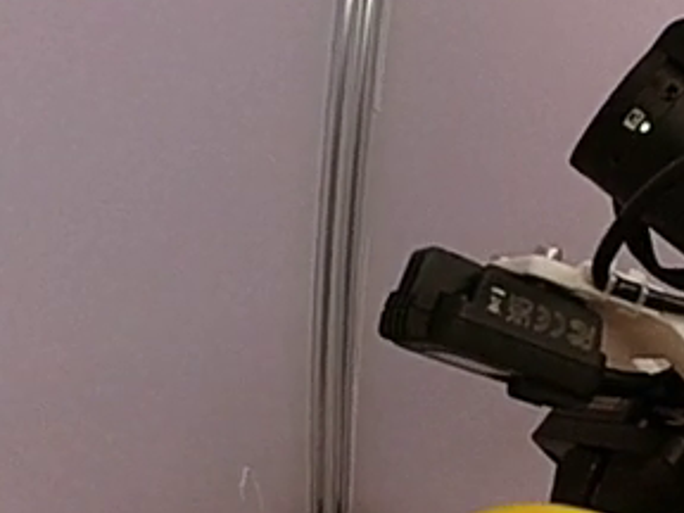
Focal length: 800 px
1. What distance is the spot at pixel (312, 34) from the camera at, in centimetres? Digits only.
73.3
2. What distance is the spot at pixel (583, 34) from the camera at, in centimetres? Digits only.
61.8
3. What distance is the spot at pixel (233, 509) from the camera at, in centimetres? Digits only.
74.6
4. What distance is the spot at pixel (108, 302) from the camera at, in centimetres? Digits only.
61.9
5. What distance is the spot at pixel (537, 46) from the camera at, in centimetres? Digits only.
64.7
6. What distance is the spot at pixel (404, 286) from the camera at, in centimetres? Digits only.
19.8
